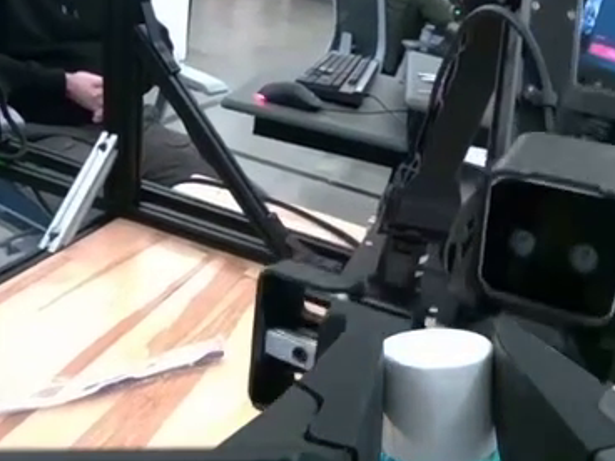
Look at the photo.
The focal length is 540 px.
(1) Straight-line distance, the white cap seen at column 437, row 383 to the point at column 569, row 440?
a) 2cm
b) 3cm
Solution: b) 3cm
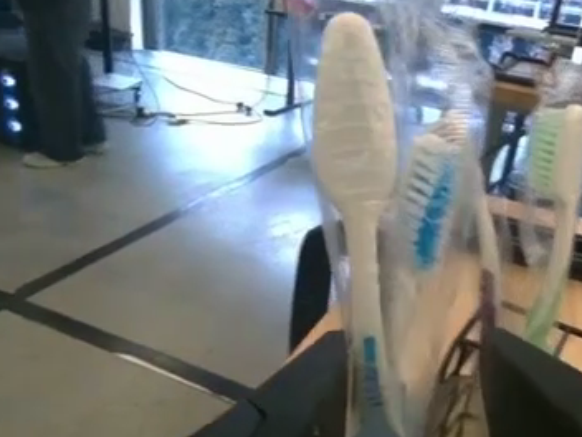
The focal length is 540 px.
(2) Straight-line distance, the point at column 184, row 32 to the point at column 57, row 202?
a) 313cm
b) 98cm
c) 54cm
d) 175cm
Solution: a) 313cm
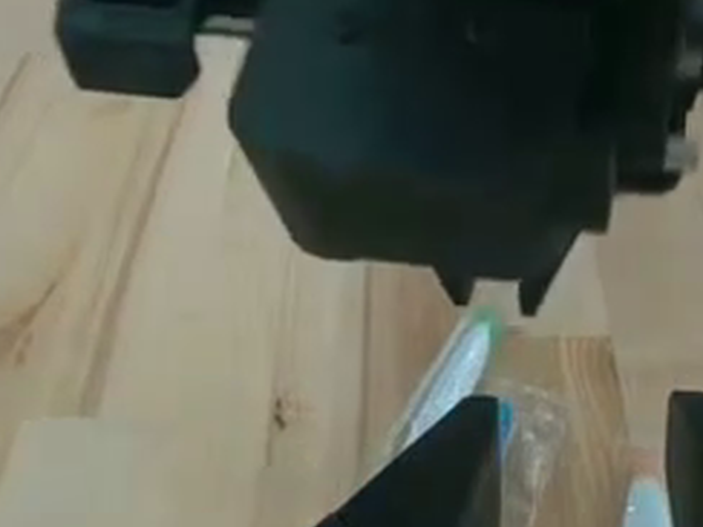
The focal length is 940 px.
(3) Straight-line distance, the point at column 298, row 295 to the point at column 600, row 84?
a) 9cm
b) 20cm
c) 42cm
Solution: b) 20cm
